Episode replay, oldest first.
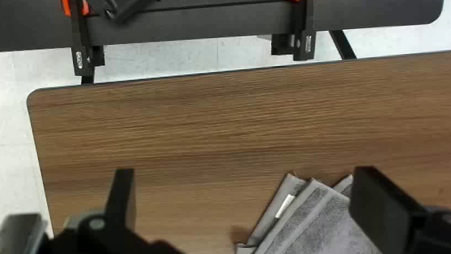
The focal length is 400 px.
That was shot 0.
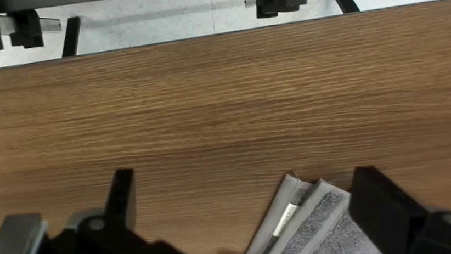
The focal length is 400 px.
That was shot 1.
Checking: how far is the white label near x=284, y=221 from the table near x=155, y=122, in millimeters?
182 mm
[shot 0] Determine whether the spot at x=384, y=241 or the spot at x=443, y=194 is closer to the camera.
The spot at x=384, y=241
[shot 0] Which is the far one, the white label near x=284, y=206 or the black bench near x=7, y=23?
The white label
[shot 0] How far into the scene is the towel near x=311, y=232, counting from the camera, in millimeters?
625 mm
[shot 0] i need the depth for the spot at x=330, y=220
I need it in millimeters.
622 mm
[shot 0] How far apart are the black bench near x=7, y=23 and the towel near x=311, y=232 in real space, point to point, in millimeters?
514 mm
